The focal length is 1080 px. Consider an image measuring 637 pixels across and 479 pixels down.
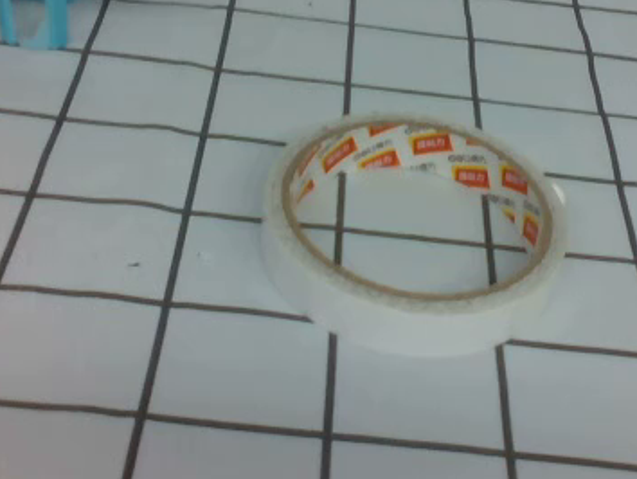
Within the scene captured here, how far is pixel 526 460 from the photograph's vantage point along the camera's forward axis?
11.68 inches

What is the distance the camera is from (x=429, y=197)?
36.8cm

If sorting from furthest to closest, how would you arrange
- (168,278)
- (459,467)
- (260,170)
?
(260,170) > (168,278) > (459,467)

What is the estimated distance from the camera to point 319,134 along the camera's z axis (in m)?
0.360

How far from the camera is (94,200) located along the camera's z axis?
1.143ft

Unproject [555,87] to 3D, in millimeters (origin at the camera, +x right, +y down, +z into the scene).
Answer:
(93, -60, 426)

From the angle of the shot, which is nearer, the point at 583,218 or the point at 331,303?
the point at 331,303

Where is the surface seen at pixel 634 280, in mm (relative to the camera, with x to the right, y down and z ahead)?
(102, 13, 353)

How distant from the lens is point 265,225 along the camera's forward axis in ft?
1.072

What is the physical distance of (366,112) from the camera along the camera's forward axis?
40.1 centimetres

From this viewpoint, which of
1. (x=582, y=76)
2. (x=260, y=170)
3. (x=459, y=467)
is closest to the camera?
(x=459, y=467)

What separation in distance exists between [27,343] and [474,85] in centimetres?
20.3

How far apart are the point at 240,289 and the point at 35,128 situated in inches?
3.93

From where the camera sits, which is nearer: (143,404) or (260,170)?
(143,404)

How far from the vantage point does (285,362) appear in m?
0.310

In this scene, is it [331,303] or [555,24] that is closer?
[331,303]

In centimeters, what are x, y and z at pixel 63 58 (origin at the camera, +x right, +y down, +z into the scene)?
(-9.4, -6.7, 40.3)

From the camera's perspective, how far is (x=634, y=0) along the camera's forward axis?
0.482m

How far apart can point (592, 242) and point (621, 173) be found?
4.2cm

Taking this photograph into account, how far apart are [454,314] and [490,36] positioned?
17.7cm

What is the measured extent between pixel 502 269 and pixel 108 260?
0.405 feet

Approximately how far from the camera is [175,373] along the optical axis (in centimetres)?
30.3

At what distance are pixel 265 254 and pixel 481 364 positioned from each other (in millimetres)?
72
